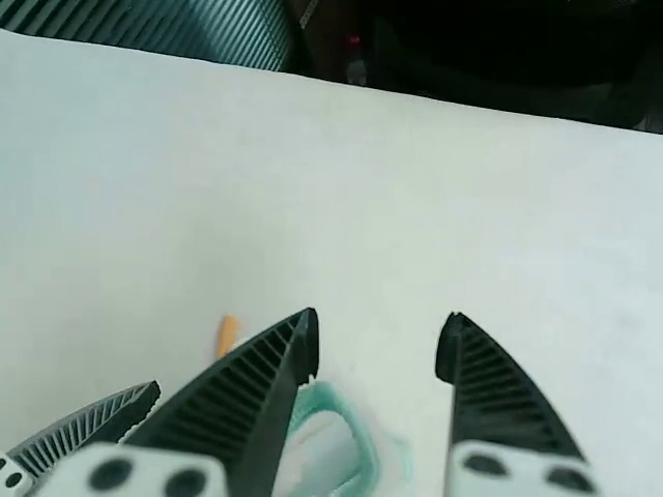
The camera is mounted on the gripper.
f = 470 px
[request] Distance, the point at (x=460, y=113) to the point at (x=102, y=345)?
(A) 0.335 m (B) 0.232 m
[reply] A
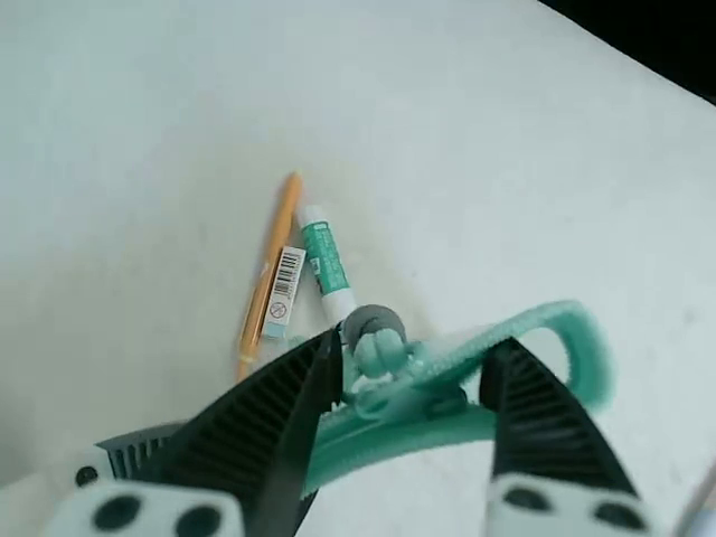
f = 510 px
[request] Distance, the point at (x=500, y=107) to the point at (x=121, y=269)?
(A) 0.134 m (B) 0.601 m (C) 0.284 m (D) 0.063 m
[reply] C
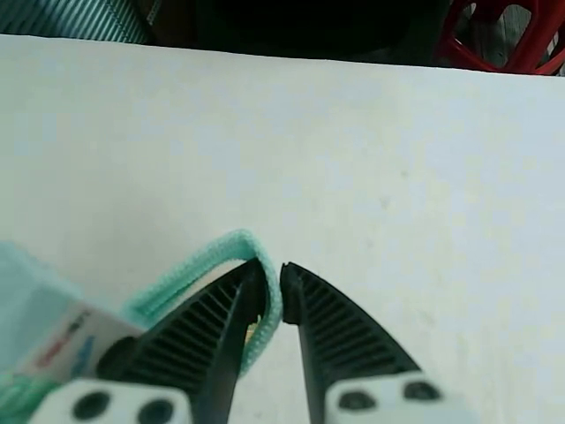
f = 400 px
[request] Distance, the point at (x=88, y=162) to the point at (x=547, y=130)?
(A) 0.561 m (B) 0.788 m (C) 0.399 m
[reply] C
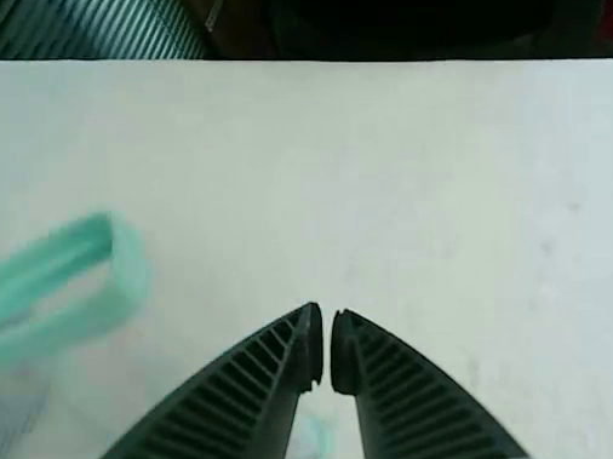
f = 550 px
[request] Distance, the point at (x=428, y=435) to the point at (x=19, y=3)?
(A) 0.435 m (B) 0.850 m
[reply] B
